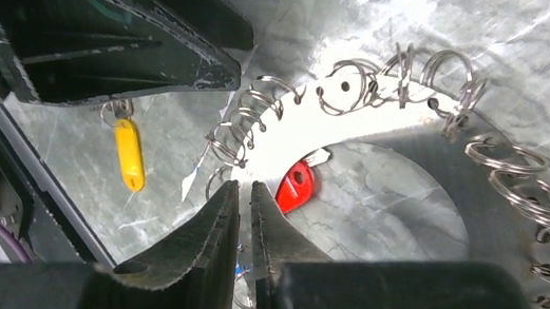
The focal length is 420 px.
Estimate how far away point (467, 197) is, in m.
0.147
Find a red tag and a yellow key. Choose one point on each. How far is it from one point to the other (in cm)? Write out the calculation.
Red tag: pixel (296, 189), depth ≈ 18.8 cm
Yellow key: pixel (127, 135), depth ≈ 26.5 cm
Difference in the image plane ≈ 10.4 cm
Depth difference = 26.5 - 18.8 = 7.7 cm
Distance = sqrt(difference in the image plane^2 + depth difference^2) = sqrt(10.4^2 + 7.7^2) = 12.9 cm
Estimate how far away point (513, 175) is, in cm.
13.6
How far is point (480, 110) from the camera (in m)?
0.140
